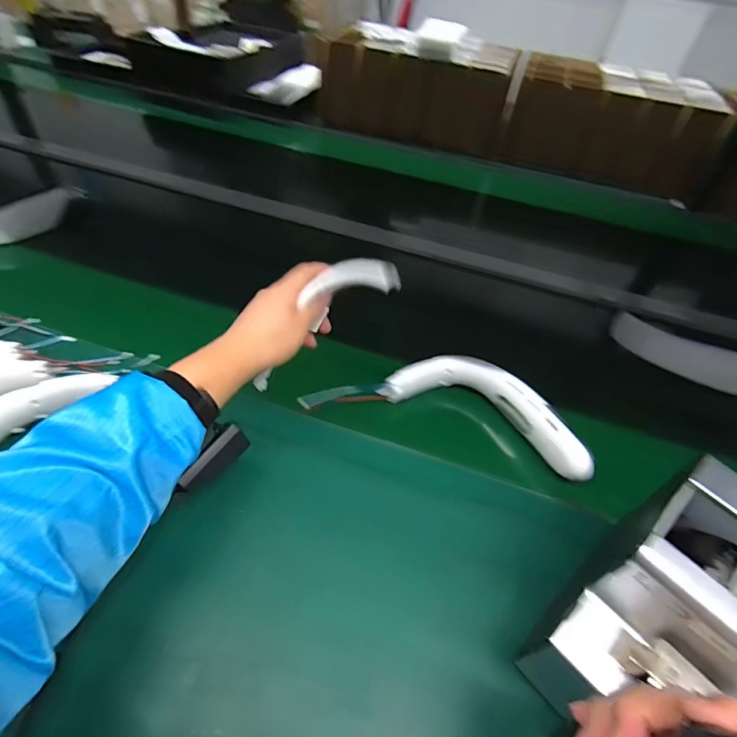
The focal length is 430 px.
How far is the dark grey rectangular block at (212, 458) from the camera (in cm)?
38.4
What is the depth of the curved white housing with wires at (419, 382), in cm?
51.3
